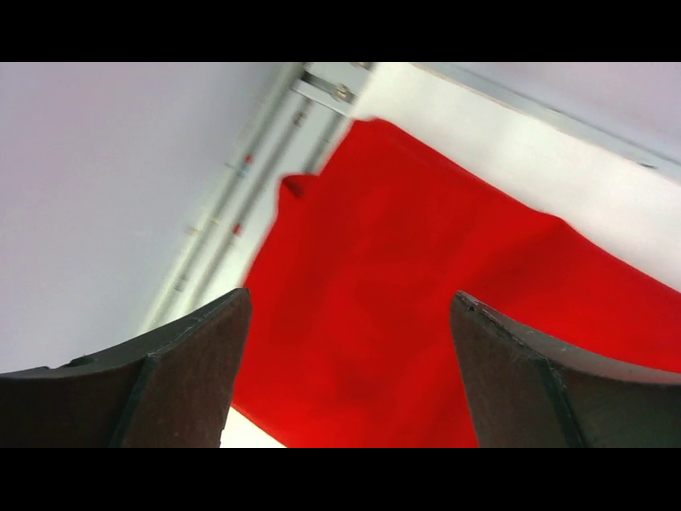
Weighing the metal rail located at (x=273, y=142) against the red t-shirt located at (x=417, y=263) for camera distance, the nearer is the red t-shirt.
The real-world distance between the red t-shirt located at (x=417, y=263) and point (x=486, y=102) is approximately 12.0 cm.
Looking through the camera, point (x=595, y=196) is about 22.2 cm away.
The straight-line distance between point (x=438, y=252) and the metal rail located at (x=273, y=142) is 16.0 cm.
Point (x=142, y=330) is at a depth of 29.9 cm.
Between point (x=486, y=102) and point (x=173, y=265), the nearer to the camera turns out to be point (x=486, y=102).
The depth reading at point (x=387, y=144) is 24.2 cm.
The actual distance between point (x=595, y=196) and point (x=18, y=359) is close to 40.2 cm.
